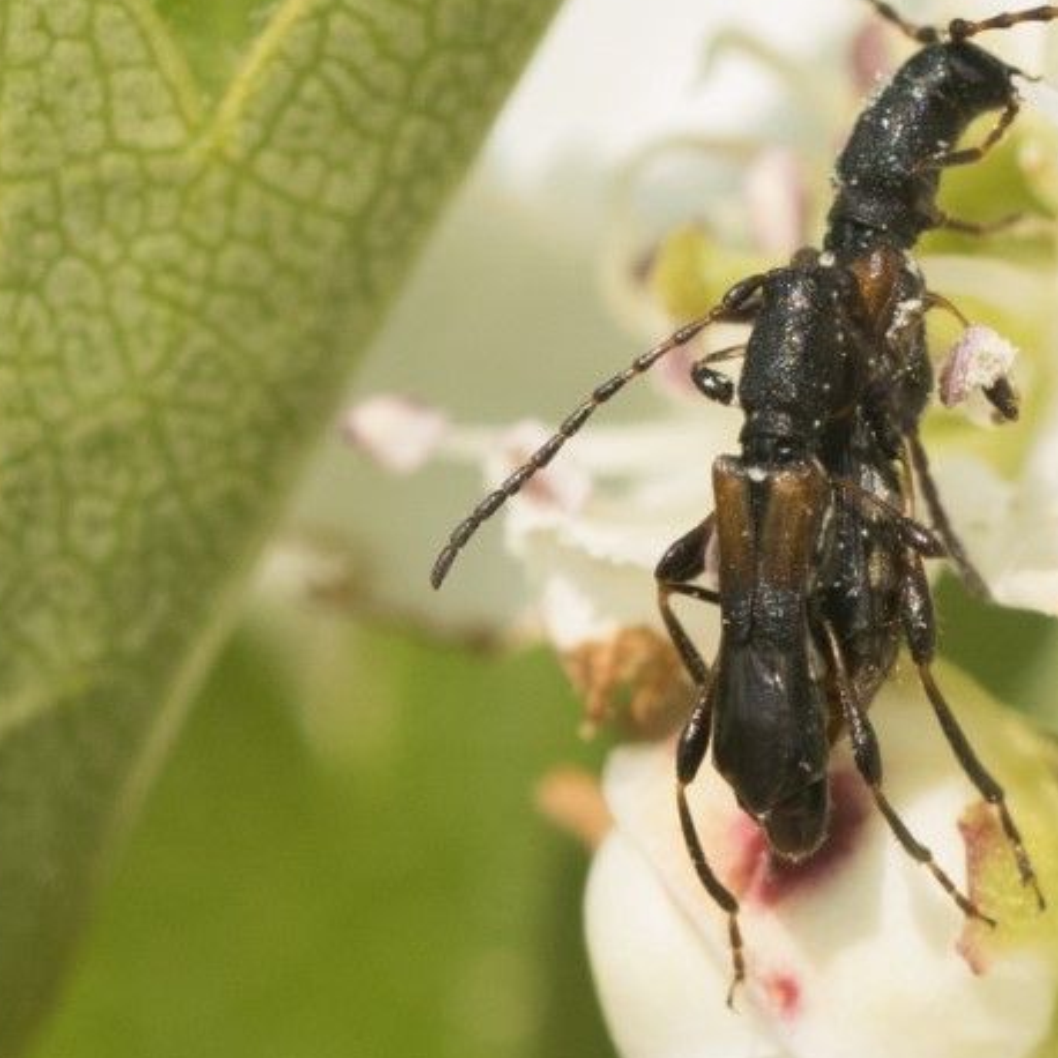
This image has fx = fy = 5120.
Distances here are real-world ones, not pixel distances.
the spot at pixel (945, 1019) ↔ the spot at pixel (823, 629) distance	0.5cm
the mating beetle pair at (837, 460) range from camera	5.5cm
the spot at pixel (945, 1019) depth value	5.1cm
estimated depth of the spot at pixel (477, 962)	6.8cm
